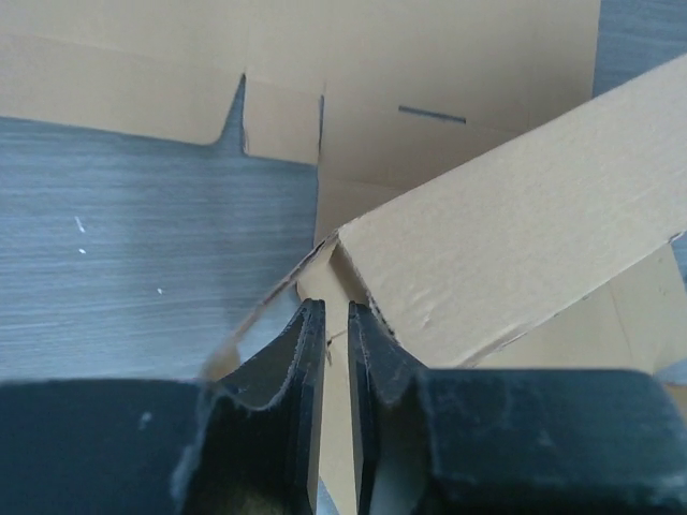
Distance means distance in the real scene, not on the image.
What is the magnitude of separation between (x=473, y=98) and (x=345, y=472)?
12.47 inches

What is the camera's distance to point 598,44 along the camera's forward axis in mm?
376

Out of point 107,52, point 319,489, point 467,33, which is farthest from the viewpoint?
point 467,33

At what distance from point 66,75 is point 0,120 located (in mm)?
49

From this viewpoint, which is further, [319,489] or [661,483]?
[319,489]

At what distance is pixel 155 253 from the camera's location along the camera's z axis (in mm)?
289

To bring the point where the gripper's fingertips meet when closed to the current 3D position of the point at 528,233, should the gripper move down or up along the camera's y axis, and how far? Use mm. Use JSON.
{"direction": "up", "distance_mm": 28}

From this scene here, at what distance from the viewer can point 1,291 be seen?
267 mm

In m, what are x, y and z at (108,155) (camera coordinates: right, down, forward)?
(-0.158, -0.070, 0.280)

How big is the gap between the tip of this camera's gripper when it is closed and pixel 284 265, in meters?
0.168

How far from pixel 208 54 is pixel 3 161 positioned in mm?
149

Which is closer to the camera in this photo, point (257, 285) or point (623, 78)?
point (257, 285)

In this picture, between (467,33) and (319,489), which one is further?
(467,33)

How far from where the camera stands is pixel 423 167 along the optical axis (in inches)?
13.16

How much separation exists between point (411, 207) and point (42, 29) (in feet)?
0.915

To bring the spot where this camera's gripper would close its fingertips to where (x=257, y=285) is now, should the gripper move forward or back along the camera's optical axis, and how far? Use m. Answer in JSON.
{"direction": "forward", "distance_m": 0.157}

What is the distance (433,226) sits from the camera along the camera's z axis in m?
0.149

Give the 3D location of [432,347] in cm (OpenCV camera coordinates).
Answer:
(2.8, 2.8, 13.5)

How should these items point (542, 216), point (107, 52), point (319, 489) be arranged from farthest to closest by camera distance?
1. point (319, 489)
2. point (107, 52)
3. point (542, 216)

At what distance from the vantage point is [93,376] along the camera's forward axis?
0.922 feet

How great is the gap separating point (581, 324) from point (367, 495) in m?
0.367

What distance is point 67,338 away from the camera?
27.7 cm

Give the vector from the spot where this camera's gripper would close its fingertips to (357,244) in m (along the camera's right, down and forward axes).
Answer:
(0.008, -0.024, -0.002)

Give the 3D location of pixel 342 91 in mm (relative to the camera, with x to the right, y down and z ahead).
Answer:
(-1, -127, 318)

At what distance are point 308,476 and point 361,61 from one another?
307 millimetres

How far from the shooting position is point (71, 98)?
27.3cm

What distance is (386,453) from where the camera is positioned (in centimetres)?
5.5
